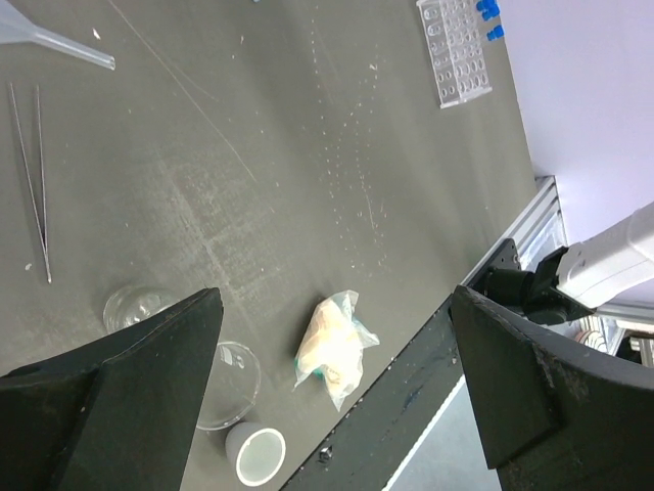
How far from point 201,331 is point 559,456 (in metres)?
0.101

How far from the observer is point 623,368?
0.074 meters

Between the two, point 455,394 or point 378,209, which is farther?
point 455,394

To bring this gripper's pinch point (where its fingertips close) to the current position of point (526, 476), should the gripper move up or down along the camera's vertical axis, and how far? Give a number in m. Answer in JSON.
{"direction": "down", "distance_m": 0.033}

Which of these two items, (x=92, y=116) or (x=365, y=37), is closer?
(x=92, y=116)

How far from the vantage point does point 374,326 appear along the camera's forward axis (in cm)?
45.5

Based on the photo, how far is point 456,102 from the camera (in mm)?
519

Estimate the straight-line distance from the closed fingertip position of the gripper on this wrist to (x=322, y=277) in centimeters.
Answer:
25.4

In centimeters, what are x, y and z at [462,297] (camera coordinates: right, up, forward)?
(4.5, -1.8, 13.7)

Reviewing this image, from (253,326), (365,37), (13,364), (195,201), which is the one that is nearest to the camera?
(13,364)

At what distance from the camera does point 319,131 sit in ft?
1.296

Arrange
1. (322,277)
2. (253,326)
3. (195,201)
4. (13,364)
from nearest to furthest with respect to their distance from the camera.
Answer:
1. (13,364)
2. (195,201)
3. (253,326)
4. (322,277)

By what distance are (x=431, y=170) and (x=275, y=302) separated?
278 millimetres

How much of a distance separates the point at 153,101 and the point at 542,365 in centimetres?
30.3

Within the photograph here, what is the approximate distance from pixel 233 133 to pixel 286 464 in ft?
1.017

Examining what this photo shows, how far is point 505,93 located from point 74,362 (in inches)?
27.83

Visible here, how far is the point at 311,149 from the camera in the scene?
389 millimetres

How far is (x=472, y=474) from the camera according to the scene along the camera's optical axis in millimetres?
600

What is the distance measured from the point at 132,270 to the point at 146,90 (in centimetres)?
13.2

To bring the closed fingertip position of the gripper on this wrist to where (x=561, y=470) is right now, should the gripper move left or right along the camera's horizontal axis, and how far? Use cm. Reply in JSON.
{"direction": "right", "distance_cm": 4.4}

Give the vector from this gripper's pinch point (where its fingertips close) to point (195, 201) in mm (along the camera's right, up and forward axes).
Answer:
(-109, 55, 166)

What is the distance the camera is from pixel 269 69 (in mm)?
356

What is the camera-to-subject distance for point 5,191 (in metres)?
0.239

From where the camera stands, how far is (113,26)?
27.4cm

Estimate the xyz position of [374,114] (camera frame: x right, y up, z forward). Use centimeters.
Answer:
(4.7, 14.7, 44.5)

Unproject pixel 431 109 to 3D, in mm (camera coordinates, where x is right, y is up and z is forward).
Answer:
(128, 176, 514)

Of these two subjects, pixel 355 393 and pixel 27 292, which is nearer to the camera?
pixel 27 292
